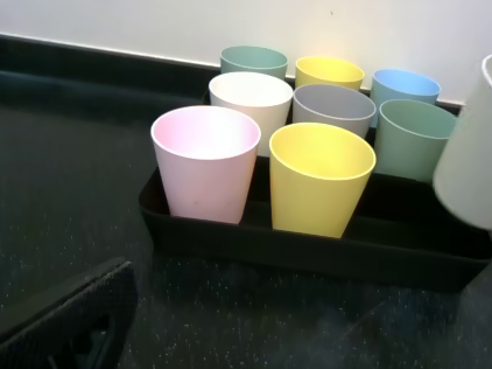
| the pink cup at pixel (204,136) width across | 6.4 cm |
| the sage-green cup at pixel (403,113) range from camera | 36.9 cm |
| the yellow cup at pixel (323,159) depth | 30.0 cm |
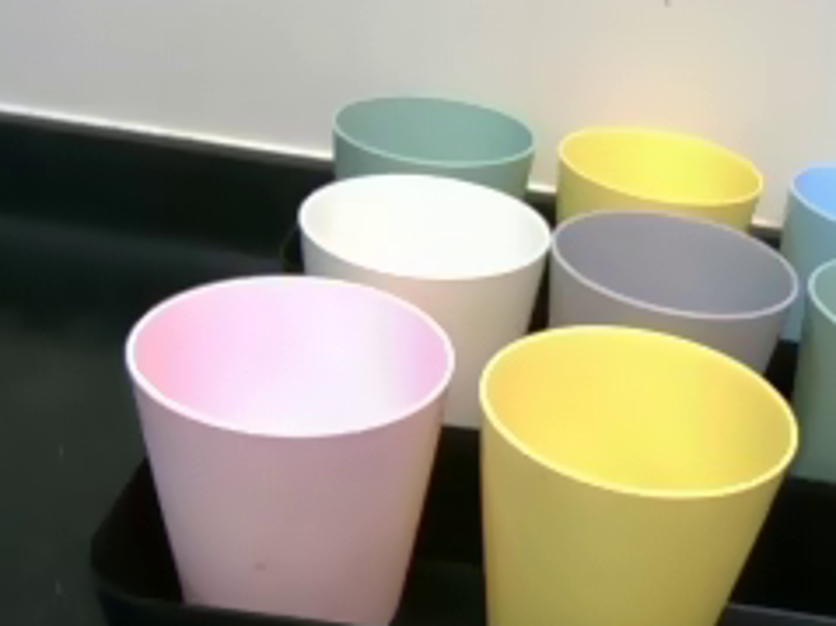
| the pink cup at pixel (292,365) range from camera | 30.1 cm |
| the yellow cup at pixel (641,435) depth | 30.1 cm |
